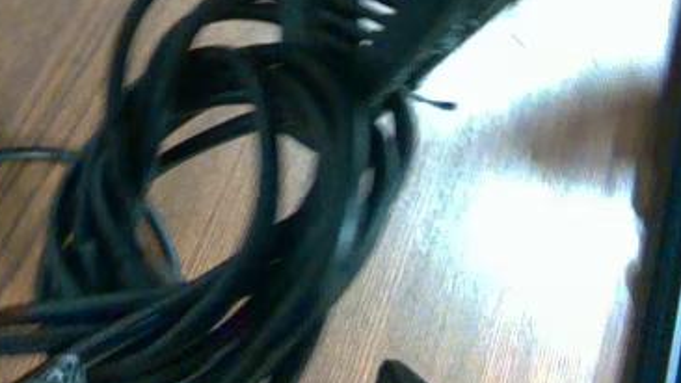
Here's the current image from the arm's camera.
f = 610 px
Along the viewing direction, how far away is the point at <300, 177>?
=> 31.4 cm
How far off is the point at <153, 307> from the point at <222, 32>?
=> 21.1 cm
I'd like the distance from the camera to the point at <650, 32>.
=> 42.5 cm
is the point at <222, 32> more distant from the lens than the point at <90, 257>
=> yep
At what distance from the camera does the point at <153, 307> appear?
=> 13.3 cm
